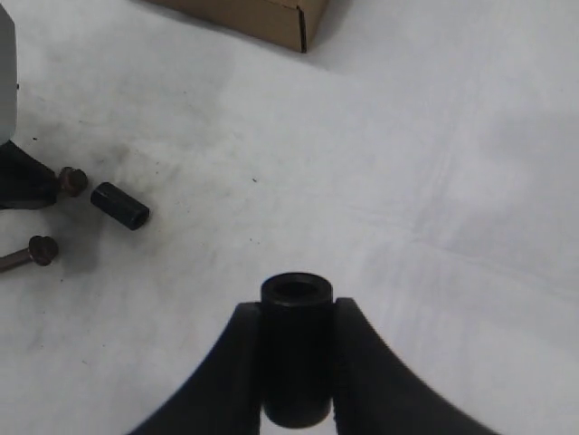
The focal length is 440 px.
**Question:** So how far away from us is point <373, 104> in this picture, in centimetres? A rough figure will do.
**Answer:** 30 cm

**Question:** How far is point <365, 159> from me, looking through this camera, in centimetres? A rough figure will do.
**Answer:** 29 cm

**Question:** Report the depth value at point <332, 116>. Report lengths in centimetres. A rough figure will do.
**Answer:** 30 cm

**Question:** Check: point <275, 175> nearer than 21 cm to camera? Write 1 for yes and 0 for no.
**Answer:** 0

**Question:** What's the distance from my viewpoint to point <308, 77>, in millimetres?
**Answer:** 304 mm

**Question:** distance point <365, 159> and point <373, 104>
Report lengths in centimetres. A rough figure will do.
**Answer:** 4 cm

